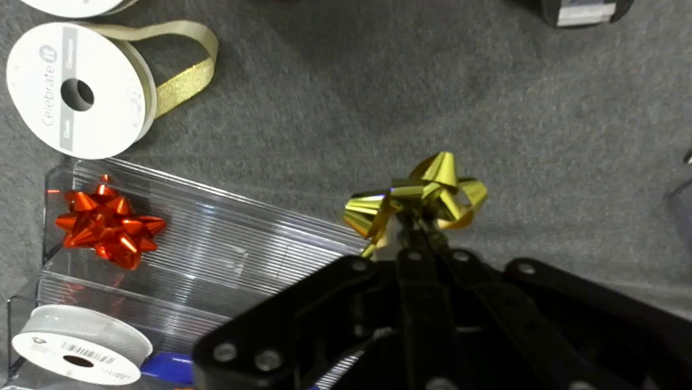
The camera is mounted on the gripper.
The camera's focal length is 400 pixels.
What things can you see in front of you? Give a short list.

Gold bow, red bow, ribbon spools, clear tray, black gripper

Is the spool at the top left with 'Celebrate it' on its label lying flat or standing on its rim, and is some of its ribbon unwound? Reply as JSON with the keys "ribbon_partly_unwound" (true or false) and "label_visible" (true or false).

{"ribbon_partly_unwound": true, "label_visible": true}

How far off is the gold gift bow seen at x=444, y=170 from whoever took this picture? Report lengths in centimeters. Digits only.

16.1

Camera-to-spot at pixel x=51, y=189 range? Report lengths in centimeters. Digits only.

28.9

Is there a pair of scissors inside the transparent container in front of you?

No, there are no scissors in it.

